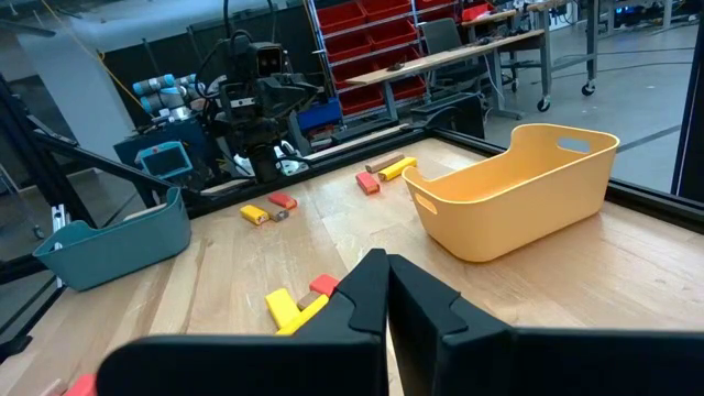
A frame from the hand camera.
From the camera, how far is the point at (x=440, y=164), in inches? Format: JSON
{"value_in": 25.1}

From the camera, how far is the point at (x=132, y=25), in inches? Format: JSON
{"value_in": 146.6}

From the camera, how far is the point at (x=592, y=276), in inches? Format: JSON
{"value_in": 12.1}

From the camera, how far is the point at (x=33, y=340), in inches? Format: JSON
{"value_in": 17.8}

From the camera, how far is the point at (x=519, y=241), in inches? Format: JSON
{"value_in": 14.0}

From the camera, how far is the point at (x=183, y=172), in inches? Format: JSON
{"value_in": 97.1}

